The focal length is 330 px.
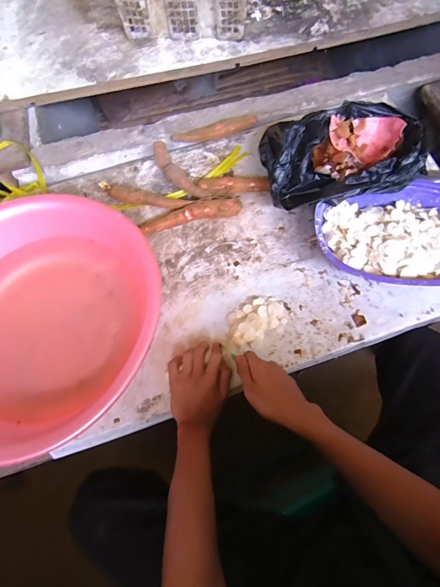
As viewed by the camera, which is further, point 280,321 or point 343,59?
point 343,59

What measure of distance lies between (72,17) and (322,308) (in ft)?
3.36

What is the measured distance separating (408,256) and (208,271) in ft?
1.18

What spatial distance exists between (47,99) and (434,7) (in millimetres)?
1006

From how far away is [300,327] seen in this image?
591 millimetres

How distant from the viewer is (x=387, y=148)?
625 mm

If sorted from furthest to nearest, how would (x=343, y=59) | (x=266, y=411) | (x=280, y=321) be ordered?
1. (x=343, y=59)
2. (x=280, y=321)
3. (x=266, y=411)

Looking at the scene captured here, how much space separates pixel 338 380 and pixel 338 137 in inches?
31.28

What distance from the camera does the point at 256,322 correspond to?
0.57 m

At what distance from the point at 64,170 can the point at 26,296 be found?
329 millimetres

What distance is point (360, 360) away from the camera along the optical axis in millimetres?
1083

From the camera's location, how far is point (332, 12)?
2.842 feet

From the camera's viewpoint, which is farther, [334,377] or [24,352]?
[334,377]

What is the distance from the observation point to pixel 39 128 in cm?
80.5

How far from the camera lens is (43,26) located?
2.881ft

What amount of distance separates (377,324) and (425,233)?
7.61 inches

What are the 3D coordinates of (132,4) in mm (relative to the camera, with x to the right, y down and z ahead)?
(-206, -679, 764)

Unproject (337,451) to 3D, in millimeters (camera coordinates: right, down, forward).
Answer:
(144, 193, 400)

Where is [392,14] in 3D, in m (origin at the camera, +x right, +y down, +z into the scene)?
(0.457, -0.735, 0.843)

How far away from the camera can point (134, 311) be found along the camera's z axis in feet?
1.91

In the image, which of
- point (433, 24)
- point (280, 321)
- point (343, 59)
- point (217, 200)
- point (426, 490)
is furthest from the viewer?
point (343, 59)

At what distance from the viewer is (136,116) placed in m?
1.55
